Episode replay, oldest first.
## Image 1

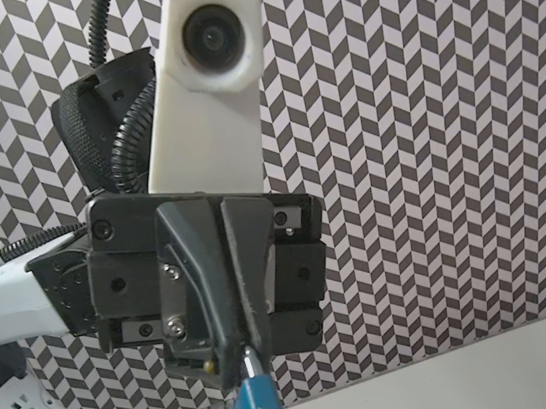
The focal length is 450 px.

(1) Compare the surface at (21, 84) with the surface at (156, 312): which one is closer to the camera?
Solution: Depth-wise, of the surface at (21, 84) and the surface at (156, 312), the nearer is the surface at (156, 312).
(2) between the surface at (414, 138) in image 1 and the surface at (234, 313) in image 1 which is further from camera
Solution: For the surface at (414, 138) in image 1 versus the surface at (234, 313) in image 1, the deeper object is the surface at (414, 138) in image 1.
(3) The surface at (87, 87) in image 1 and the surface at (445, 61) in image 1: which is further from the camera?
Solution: Of the surface at (87, 87) in image 1 and the surface at (445, 61) in image 1, the one sitting further away is the surface at (445, 61) in image 1.
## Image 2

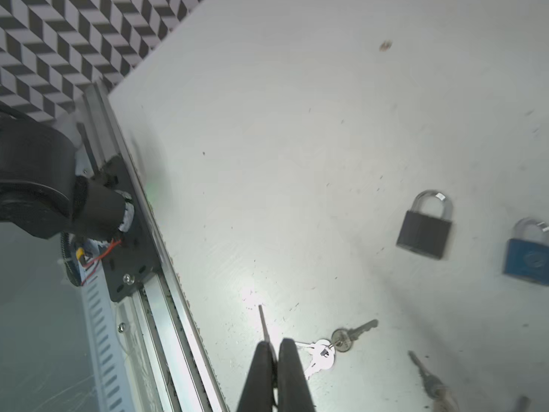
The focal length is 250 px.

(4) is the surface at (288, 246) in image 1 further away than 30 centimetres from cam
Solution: No
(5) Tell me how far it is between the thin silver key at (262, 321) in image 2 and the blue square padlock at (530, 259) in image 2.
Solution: The real-world distance between the thin silver key at (262, 321) in image 2 and the blue square padlock at (530, 259) in image 2 is approximately 20.1 centimetres.
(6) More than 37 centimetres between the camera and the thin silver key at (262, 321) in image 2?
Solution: No
